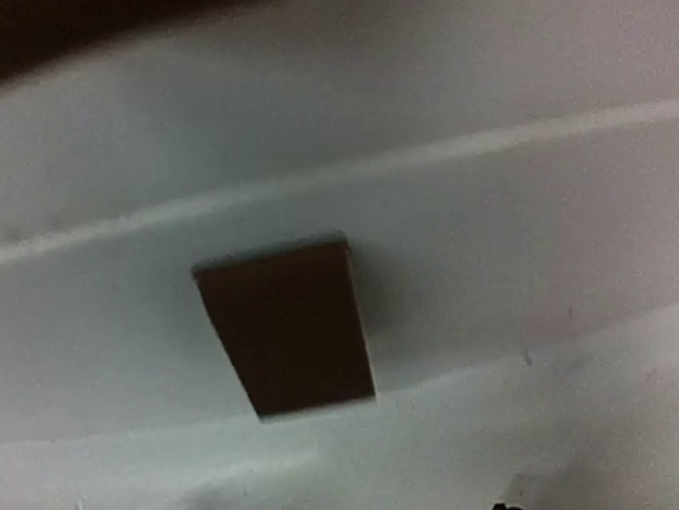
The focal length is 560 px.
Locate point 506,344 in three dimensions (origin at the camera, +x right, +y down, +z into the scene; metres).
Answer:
(0.040, 0.021, 0.127)

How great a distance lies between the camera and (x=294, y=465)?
118mm

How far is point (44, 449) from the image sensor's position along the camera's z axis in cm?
12.5

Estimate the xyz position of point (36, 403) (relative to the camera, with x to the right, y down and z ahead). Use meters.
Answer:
(-0.081, 0.040, 0.131)

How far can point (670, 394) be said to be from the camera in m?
0.115

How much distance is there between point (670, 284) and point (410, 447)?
7.9 cm

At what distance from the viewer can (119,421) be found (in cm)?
12.7

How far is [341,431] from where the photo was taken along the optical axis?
0.121 metres

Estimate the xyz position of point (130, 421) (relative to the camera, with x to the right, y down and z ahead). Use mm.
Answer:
(-52, 41, 127)

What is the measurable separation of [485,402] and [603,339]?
0.034 metres

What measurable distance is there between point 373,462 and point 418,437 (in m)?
0.011

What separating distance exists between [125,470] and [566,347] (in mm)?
110

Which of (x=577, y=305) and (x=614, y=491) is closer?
(x=614, y=491)

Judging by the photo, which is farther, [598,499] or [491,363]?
[491,363]

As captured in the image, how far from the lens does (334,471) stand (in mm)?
117

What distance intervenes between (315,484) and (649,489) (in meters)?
0.076

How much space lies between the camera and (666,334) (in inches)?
4.82

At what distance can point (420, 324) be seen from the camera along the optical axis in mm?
129

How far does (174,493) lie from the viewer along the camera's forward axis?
11.7cm

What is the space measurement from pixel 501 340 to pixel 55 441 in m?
0.115
